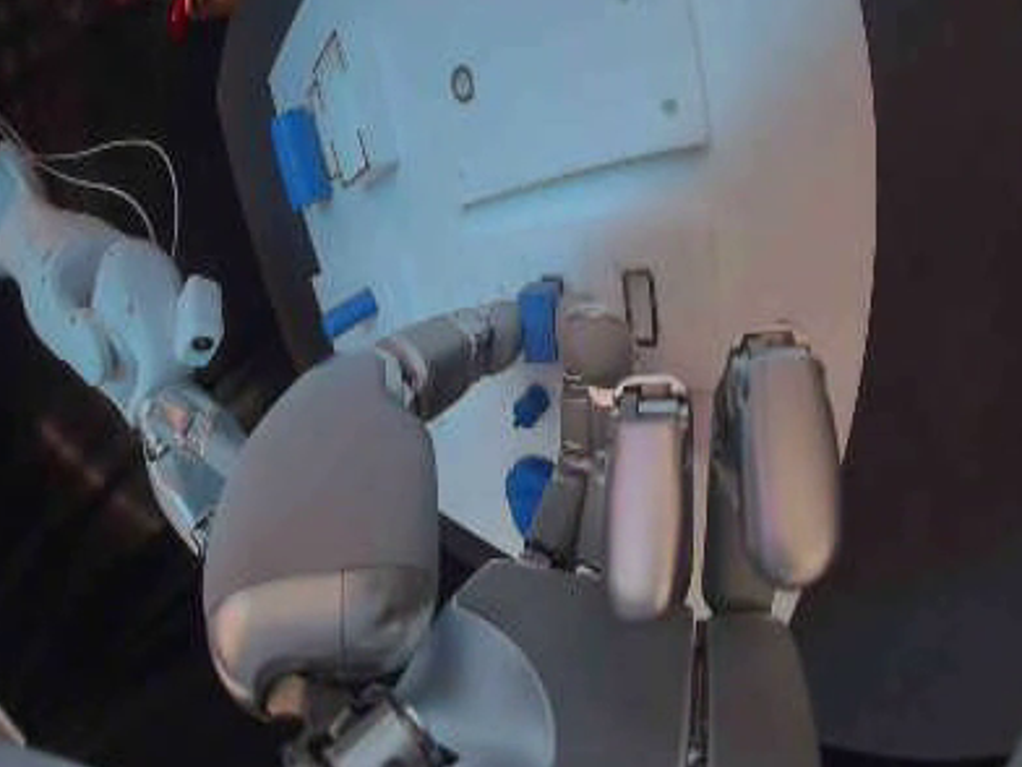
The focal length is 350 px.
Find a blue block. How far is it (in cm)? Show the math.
Position in the image: (293, 136)
Endpoints: (288, 110), (311, 201)
Size in the image = √((311 − 288)² + (201 − 110)²) = 94 px
Physical size ≈ 6.0 cm
Distance = focal length × physical size ÷ size in the image = 350 × 6.0 ÷ 94 = 22.3 cm
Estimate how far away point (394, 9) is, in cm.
14.0
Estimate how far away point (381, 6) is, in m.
0.146
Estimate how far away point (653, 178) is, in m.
0.104
